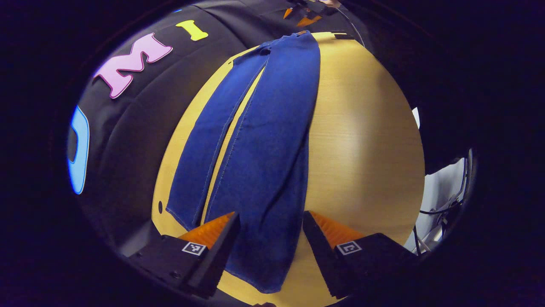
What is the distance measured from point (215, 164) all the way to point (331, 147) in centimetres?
21.2

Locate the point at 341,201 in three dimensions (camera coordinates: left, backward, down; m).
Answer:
(-0.078, -0.132, 0.057)

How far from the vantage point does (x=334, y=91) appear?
0.619ft

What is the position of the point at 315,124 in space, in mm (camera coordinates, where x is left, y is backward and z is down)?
(-62, -183, -51)

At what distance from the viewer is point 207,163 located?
0.863 feet

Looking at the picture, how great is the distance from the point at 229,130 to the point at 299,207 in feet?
0.725

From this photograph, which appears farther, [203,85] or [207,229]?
[203,85]

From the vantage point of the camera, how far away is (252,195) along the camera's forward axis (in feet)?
0.601

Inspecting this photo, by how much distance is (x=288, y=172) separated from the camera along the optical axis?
17.3 cm

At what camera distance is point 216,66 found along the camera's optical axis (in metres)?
0.617

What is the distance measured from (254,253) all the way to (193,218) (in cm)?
16.2

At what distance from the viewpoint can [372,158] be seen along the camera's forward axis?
0.131 m

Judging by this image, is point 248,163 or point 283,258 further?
point 248,163

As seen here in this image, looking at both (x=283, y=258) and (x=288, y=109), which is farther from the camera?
(x=288, y=109)

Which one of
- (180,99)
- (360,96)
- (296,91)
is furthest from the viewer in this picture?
(180,99)

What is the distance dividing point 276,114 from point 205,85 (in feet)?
1.962

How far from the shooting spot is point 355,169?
0.453 ft

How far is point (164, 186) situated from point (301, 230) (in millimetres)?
446

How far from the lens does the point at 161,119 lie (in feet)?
1.341

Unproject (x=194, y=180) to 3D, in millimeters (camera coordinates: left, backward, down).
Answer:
(171, -263, 60)

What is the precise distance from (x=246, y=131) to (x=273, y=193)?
13.7 centimetres

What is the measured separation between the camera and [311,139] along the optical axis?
0.178 meters

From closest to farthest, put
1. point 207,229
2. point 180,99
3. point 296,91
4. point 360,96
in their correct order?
point 207,229 < point 360,96 < point 296,91 < point 180,99
